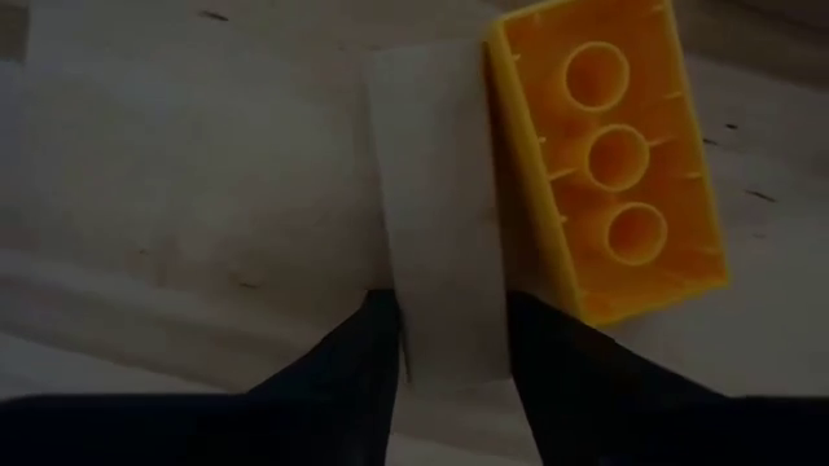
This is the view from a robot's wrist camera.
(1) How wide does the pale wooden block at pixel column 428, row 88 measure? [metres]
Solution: 0.024 metres.
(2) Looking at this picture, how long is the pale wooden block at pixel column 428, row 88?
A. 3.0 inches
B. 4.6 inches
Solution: A
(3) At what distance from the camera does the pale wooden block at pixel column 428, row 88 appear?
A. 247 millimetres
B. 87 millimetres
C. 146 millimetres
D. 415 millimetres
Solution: B
